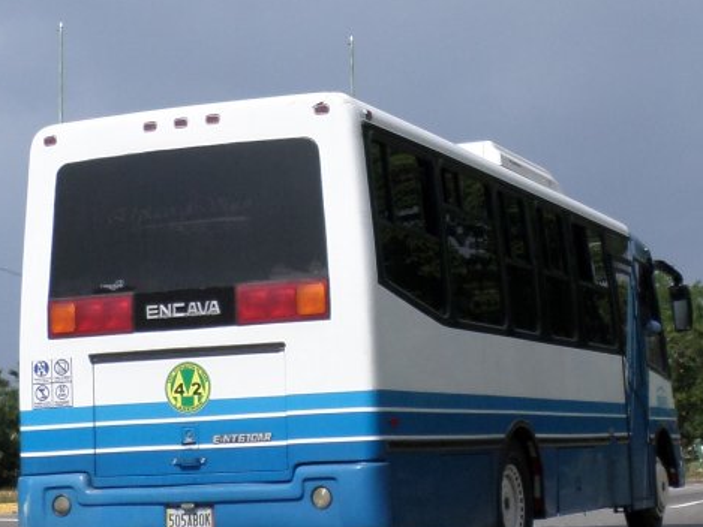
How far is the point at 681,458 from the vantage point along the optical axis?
19398mm

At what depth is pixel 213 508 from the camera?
11224mm

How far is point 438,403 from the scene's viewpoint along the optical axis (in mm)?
12170

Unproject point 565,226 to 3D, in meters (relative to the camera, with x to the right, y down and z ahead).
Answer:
(1.94, -0.33, 15.83)

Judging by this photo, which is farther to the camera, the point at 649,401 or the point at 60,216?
the point at 649,401

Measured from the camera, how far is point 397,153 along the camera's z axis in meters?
12.1

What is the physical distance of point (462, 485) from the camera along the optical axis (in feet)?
40.9

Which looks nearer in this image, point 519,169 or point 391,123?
point 391,123

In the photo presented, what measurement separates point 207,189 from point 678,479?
935 cm

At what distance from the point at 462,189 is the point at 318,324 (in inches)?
98.0

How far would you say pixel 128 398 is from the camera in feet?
38.0

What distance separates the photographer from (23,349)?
12.0 meters

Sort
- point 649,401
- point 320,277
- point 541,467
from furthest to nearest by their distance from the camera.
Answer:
1. point 649,401
2. point 541,467
3. point 320,277

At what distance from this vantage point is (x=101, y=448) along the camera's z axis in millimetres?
11610

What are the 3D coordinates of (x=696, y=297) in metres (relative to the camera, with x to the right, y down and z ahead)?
(15.48, 1.52, 78.60)

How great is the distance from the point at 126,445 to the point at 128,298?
99 cm

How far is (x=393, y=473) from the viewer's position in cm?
1119

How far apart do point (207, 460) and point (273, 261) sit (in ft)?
4.50

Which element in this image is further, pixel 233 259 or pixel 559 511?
pixel 559 511

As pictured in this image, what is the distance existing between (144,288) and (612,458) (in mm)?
6602

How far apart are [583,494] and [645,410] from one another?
9.61 ft

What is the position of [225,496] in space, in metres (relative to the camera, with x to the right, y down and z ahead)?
(-0.81, 1.50, 11.20)

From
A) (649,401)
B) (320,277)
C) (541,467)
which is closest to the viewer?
(320,277)
